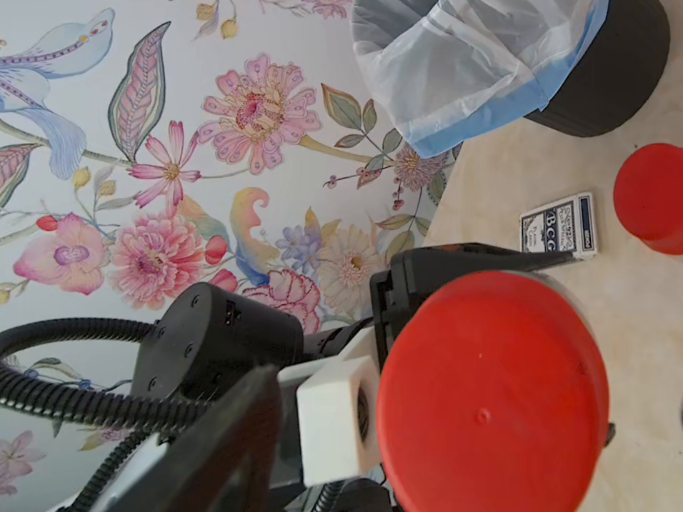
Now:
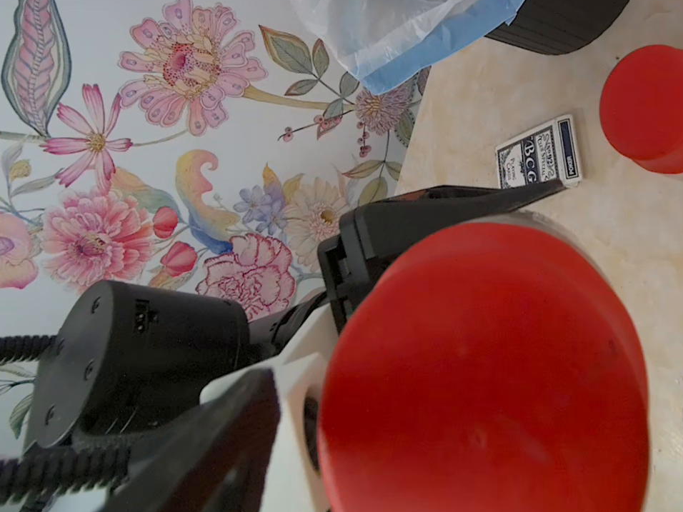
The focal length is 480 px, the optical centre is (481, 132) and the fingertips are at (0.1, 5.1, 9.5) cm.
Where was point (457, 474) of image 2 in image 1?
[468, 439]
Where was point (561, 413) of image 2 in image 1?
[545, 408]
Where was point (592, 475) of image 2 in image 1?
[560, 453]
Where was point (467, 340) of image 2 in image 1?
[485, 349]
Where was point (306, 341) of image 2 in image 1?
[358, 347]
